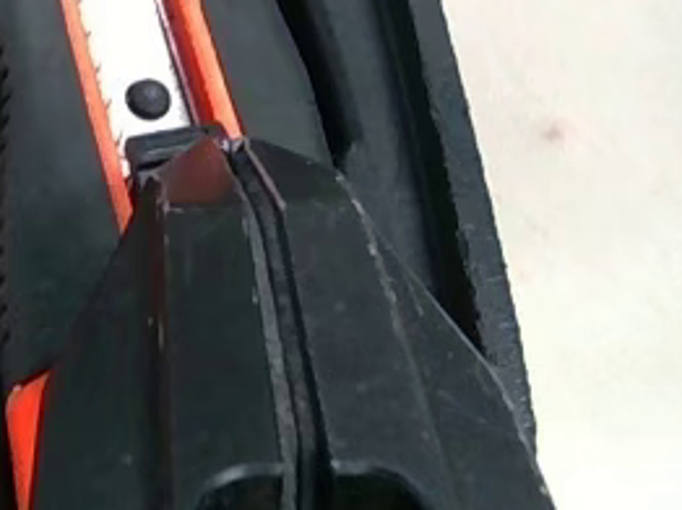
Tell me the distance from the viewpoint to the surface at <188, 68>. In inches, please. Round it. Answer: That's 4 in.
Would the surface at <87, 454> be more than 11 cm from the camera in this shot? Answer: No.
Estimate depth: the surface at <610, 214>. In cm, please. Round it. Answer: Estimated at 14 cm.
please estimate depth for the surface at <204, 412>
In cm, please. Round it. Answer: 6 cm.
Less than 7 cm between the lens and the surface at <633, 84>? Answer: No.
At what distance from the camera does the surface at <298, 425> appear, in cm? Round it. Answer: The depth is 6 cm.
